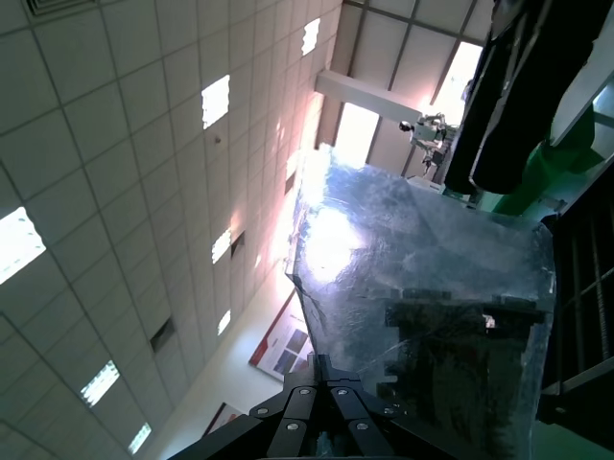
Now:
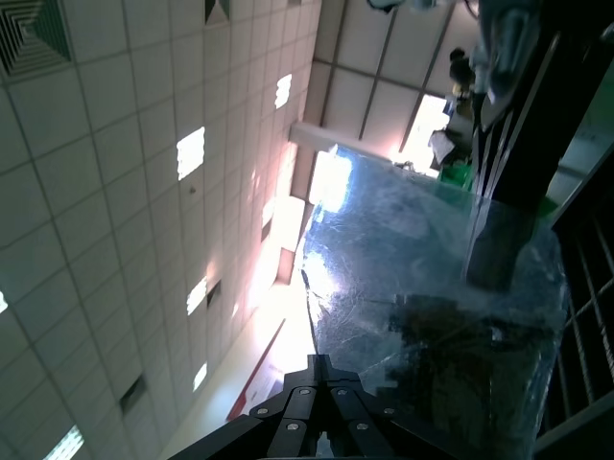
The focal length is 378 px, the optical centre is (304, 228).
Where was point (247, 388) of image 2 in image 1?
[269, 335]
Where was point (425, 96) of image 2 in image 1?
[462, 43]
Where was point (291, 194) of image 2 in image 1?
[316, 146]
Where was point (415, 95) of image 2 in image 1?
[452, 42]
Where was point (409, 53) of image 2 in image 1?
out of view
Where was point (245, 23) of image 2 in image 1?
out of view
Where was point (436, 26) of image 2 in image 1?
out of view
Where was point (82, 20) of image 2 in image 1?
out of view
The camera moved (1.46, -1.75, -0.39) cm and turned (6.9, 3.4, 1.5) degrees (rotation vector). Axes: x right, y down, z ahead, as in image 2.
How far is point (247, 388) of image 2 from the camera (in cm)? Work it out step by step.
In image 1: (269, 335)
Lens distortion: small
Corrected for the turn = (269, 335) rotated by (-6.9, -3.4, -1.5) degrees = (248, 388)
Disparity in x = 248 - 247 = 1 px, too small to triangulate
Depth by eye: about 658.3 cm
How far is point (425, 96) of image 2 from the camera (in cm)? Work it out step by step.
In image 1: (462, 43)
Lens distortion: small
Corrected for the turn = (462, 43) rotated by (-6.9, -3.4, -1.5) degrees = (425, 96)
Disparity in x = 425 - 425 = 0 px, too small to triangulate
Depth by eye: about 524.5 cm
